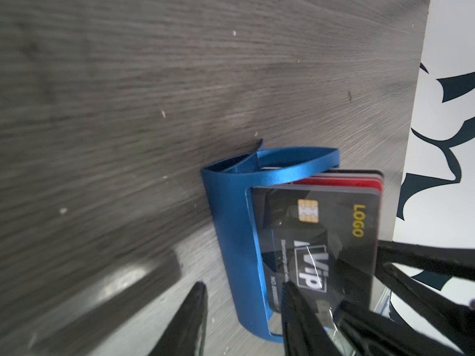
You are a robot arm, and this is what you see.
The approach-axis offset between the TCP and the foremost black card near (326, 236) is 1.1 cm.
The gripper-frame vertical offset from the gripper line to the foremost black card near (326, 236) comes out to 2.3 cm up.
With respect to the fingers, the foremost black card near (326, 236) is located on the right.
